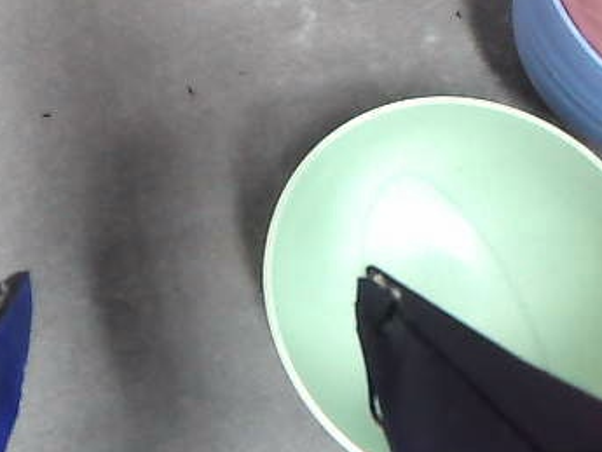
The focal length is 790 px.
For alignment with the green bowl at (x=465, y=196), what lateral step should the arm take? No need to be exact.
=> 12 cm to the right.
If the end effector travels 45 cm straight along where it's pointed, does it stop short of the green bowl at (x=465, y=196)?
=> no
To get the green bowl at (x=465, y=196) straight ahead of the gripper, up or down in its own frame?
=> Down.
